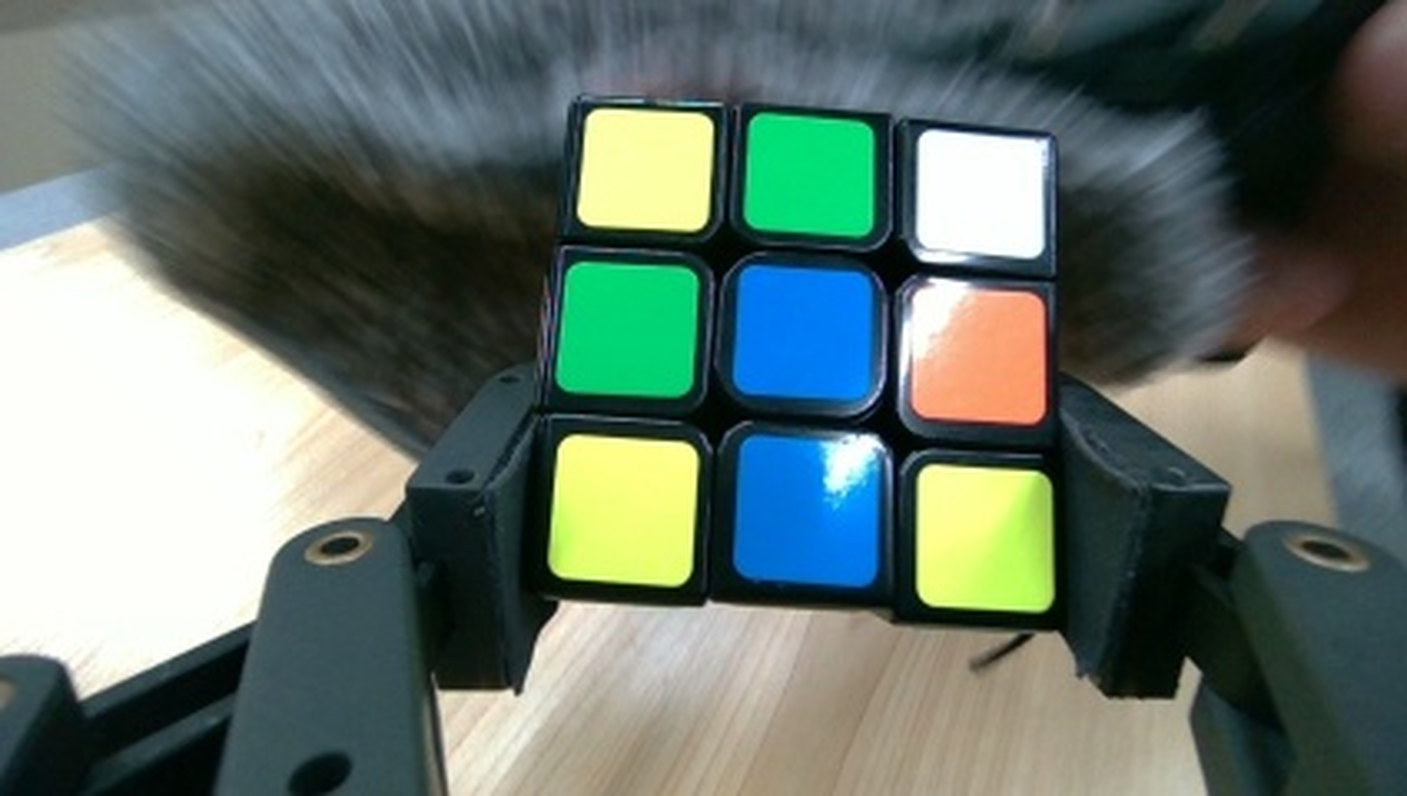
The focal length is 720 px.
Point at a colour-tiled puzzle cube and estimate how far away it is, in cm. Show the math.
Pixel: (794, 456)
Edges: (541, 345), (1052, 377)
Size in pixels = √((1052 - 541)² + (377 - 345)²) = 512 px
True size ≈ 6.3 cm
Depth = focal length · true size / size in pixels = 720 · 6.3 / 512 = 8.9 cm
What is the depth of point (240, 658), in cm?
7.0
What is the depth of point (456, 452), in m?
0.08
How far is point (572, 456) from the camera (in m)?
0.09
